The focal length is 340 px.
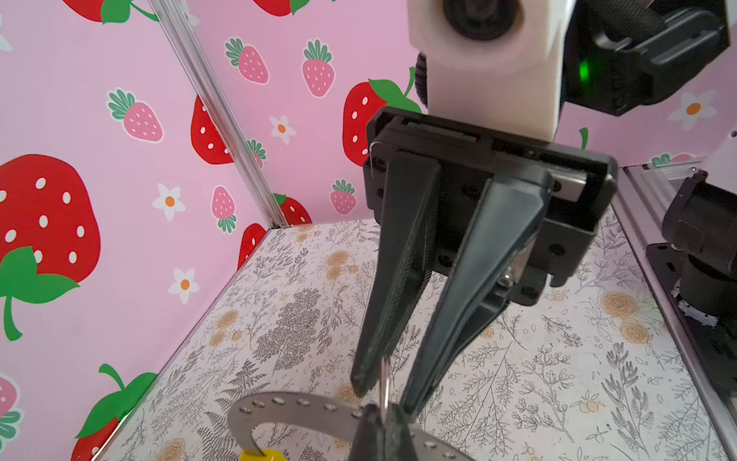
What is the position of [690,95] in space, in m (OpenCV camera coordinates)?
(0.512, -0.201, 0.518)

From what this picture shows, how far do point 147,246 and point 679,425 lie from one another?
75.4 cm

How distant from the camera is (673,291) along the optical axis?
38.6 cm

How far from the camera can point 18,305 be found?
0.462 meters

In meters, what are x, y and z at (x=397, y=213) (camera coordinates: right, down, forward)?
(0.011, -0.006, 0.127)

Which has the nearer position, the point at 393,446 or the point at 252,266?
the point at 393,446

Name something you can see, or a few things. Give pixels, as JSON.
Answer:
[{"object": "flat grey hoop", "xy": [290, 404]}, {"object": "small wire ring", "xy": [386, 376]}]

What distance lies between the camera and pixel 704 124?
0.533 metres

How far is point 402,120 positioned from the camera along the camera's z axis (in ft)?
0.498

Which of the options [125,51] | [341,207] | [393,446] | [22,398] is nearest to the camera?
[393,446]

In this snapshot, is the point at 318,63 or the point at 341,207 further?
the point at 341,207

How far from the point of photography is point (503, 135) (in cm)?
13.8

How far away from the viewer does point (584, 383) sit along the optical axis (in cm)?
36.0

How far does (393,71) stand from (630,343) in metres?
0.528

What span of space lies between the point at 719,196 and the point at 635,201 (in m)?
0.248

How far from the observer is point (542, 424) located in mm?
345

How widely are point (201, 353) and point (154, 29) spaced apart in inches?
22.04

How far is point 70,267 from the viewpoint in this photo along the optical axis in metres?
0.515
